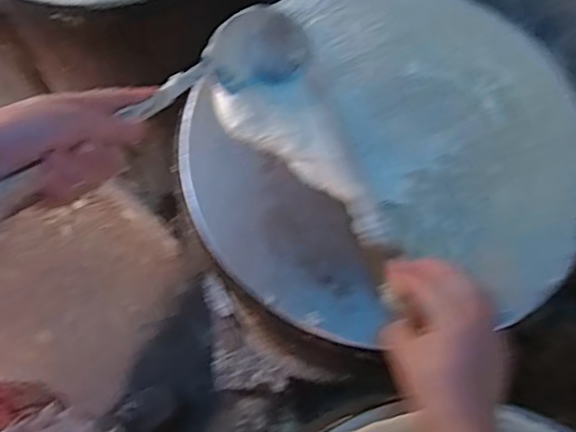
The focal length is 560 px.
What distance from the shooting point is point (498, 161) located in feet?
1.72

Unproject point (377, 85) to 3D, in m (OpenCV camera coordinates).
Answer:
(0.086, -0.127, 0.542)

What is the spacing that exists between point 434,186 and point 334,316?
5.83 inches

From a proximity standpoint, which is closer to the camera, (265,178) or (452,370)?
(452,370)

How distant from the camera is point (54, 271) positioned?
1.31 meters

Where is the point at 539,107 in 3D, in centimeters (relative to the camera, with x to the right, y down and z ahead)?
(23.7, -10.4, 54.4)

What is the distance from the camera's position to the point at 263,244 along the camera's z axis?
0.49 meters

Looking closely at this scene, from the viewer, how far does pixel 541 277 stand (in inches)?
19.48

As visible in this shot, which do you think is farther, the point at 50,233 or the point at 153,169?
the point at 50,233

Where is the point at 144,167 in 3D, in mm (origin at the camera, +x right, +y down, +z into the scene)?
(-239, -81, 907)

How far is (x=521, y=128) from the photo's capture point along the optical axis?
1.753ft

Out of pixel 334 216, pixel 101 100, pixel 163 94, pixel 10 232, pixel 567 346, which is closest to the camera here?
pixel 101 100

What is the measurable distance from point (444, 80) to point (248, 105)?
19.3cm

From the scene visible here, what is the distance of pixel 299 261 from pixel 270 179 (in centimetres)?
7.9

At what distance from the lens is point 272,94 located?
51.5 cm

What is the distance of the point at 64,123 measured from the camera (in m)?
0.34

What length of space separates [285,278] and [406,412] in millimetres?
138

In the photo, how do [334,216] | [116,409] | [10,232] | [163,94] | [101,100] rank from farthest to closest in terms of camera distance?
1. [10,232]
2. [116,409]
3. [334,216]
4. [163,94]
5. [101,100]

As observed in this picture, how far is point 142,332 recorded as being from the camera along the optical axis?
1.26 m

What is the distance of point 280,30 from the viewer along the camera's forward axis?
0.49 m

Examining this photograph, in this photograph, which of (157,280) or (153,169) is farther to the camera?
(157,280)

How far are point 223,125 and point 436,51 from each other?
224 millimetres

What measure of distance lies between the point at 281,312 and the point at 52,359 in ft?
3.13
